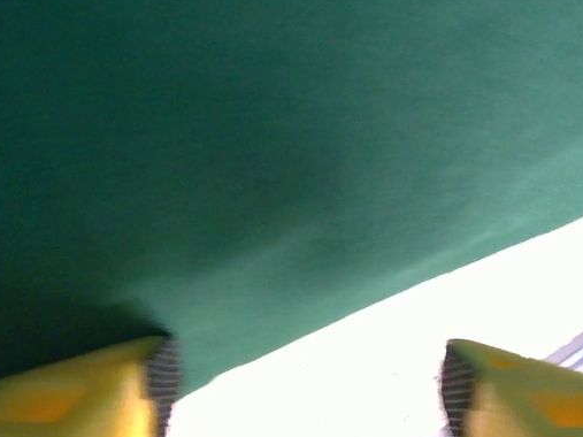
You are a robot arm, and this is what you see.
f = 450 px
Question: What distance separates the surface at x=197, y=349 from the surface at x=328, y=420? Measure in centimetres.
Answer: around 7.6 centimetres

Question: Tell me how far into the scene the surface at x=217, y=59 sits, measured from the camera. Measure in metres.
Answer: around 0.072 metres

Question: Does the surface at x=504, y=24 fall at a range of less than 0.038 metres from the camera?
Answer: no

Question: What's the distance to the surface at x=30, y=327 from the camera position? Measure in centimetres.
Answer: around 8.6 centimetres

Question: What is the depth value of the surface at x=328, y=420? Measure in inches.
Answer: around 6.4 inches

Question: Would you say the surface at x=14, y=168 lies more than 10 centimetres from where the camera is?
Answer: no

